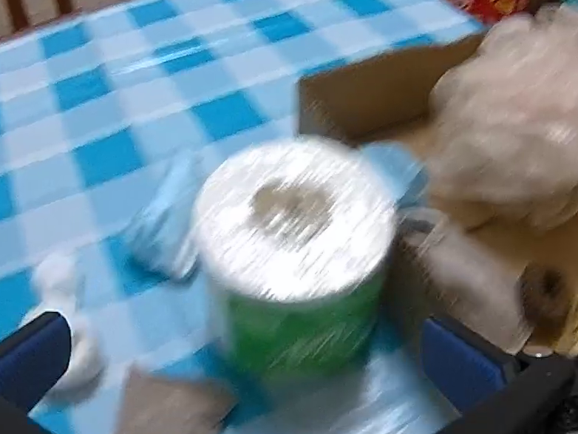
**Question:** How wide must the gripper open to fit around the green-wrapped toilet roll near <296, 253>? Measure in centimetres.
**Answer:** 9.5

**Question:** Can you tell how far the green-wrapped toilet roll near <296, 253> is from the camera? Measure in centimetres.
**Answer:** 25.2

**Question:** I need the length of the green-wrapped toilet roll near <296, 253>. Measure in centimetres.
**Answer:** 14.2

